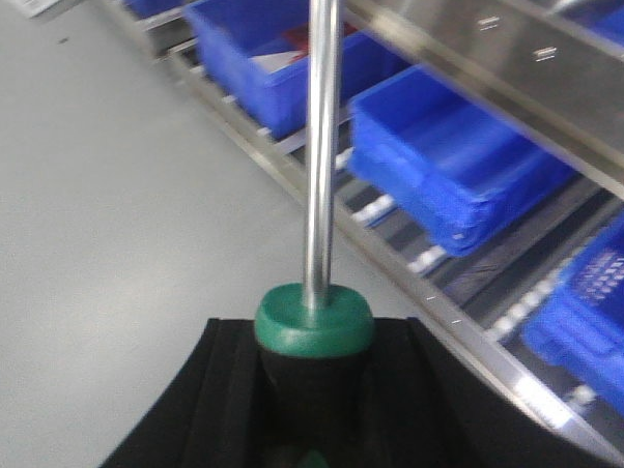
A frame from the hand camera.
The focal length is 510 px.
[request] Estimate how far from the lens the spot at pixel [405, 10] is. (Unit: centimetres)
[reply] About 48.5 centimetres
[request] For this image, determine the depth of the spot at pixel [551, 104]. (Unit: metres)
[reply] About 0.403 metres
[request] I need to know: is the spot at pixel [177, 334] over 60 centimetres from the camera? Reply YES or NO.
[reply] YES
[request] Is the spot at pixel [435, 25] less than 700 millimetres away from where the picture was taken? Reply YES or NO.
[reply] YES
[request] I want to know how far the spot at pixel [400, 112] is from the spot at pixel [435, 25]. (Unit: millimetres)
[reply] About 698 millimetres
